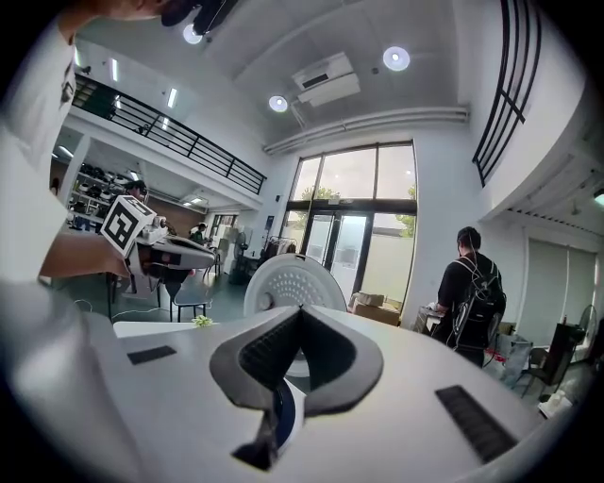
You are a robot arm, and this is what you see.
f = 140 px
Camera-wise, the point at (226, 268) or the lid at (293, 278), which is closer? the lid at (293, 278)
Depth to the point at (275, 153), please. approx. 500 cm
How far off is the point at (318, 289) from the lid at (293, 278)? approx. 6 cm
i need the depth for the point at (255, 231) approx. 468 cm
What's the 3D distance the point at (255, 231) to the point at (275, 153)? approx. 310 cm
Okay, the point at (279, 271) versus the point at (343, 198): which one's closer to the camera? the point at (279, 271)
